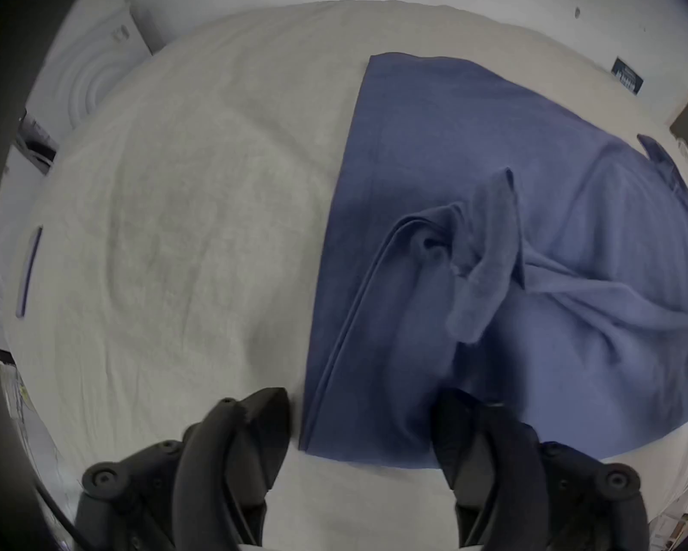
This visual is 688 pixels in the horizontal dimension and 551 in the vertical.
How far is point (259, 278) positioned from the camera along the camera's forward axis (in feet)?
0.398

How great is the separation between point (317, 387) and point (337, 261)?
61mm

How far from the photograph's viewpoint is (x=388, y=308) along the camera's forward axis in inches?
5.51

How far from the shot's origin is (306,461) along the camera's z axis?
10.2 cm

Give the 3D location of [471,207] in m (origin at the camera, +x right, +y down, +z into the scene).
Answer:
(0.083, -0.046, 0.143)

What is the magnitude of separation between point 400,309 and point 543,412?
123 mm

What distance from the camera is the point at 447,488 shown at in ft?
0.269

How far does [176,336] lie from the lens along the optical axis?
0.116 metres

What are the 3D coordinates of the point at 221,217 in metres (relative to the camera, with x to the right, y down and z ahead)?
(-0.075, -0.035, 0.136)

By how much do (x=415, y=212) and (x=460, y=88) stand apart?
0.187m

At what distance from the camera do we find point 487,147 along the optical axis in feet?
0.551

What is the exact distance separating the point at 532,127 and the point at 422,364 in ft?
0.849

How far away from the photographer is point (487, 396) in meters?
0.119

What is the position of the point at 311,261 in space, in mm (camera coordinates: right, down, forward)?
(-16, -7, 121)

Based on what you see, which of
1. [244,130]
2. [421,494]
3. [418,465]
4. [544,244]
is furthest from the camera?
[244,130]

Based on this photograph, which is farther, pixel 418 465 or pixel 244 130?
pixel 244 130

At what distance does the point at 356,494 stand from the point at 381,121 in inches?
9.66

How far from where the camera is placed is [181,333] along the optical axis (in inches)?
4.56

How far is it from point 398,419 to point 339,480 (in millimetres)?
48

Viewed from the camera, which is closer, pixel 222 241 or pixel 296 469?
pixel 296 469

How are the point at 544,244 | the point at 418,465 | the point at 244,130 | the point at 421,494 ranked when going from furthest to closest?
the point at 244,130, the point at 544,244, the point at 418,465, the point at 421,494

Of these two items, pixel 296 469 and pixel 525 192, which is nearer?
pixel 296 469

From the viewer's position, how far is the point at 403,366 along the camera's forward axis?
12.8 centimetres
